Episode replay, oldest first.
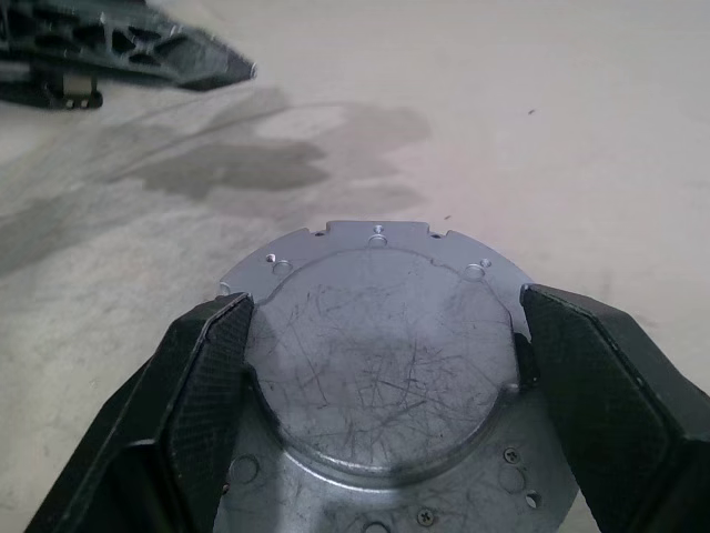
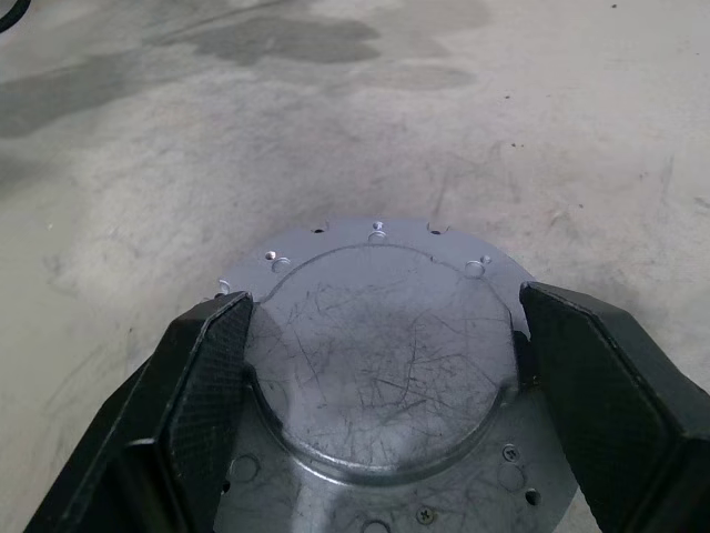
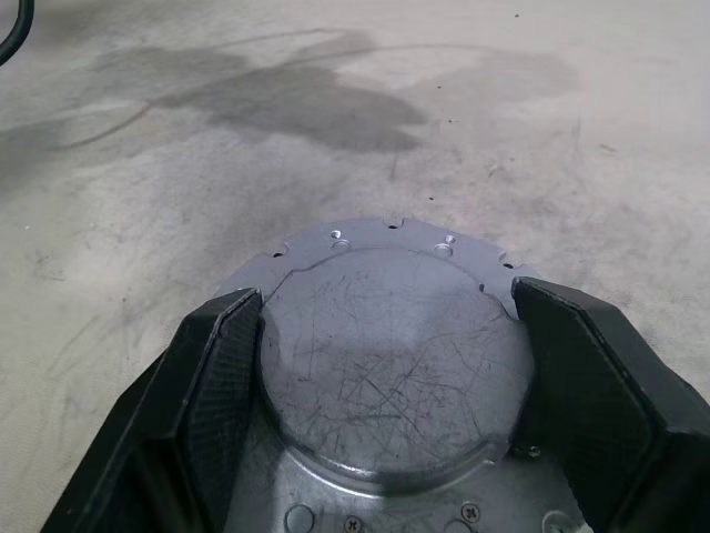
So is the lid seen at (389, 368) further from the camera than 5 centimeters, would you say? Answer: Yes
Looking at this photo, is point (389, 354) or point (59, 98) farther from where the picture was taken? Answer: Point (59, 98)
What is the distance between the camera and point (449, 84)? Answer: 23.8 centimeters
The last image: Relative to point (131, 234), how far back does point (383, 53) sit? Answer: 9.6 centimeters
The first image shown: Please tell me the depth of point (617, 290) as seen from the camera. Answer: 16.5 centimeters
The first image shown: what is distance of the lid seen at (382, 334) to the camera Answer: 9.6 centimeters
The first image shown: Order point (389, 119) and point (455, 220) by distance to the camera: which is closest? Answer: Point (455, 220)
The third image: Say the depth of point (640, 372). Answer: 6.3 centimeters
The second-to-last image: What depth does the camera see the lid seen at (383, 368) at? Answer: 9.3 centimeters
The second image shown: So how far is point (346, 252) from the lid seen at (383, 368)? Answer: 3.6 centimeters
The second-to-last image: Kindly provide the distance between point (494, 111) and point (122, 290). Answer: 17.5 centimeters
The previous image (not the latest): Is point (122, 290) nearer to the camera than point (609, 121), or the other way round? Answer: Point (122, 290)
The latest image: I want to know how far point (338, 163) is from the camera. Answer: 19.8 centimeters
